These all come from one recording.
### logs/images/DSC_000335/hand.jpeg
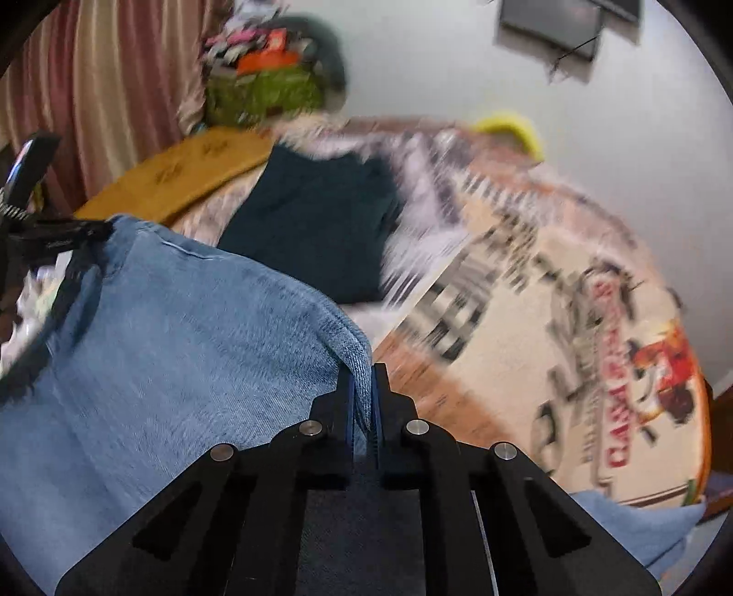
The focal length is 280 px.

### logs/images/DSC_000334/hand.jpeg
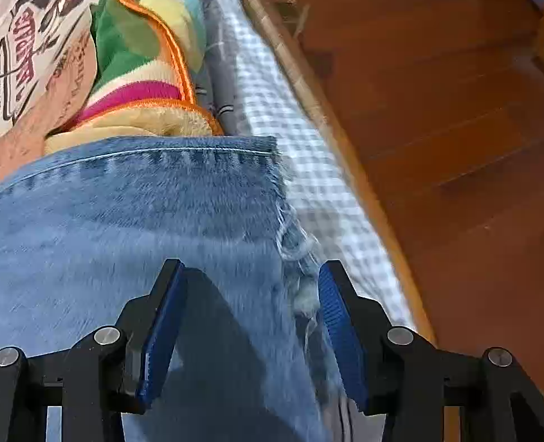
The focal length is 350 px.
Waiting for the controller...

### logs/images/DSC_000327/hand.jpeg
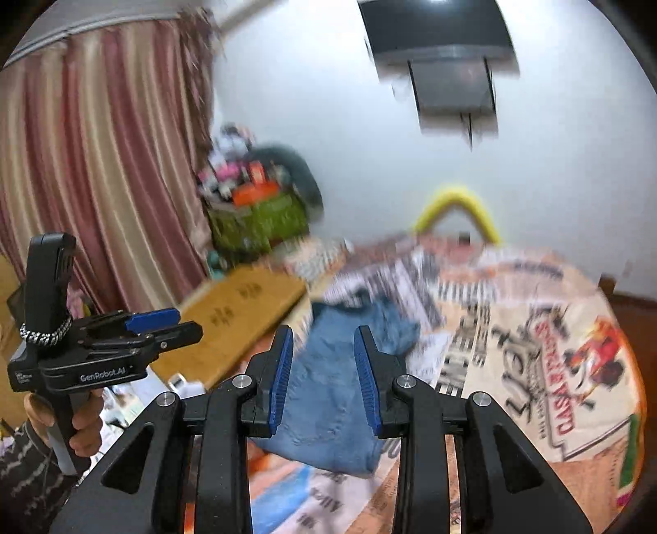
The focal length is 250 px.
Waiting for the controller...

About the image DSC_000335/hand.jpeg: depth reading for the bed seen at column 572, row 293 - 10in
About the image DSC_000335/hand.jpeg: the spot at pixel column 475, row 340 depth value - 7in
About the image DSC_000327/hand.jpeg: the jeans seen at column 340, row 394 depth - 13in
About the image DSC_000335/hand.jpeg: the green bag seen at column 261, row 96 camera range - 39in
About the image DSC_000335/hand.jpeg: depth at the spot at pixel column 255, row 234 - 12in
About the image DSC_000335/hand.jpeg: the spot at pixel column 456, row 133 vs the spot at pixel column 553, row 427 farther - the spot at pixel column 456, row 133
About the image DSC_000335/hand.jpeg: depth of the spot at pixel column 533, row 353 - 8in
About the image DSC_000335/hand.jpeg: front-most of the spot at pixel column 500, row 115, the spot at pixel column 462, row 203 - the spot at pixel column 462, row 203
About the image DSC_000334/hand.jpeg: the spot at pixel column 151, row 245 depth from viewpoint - 5in
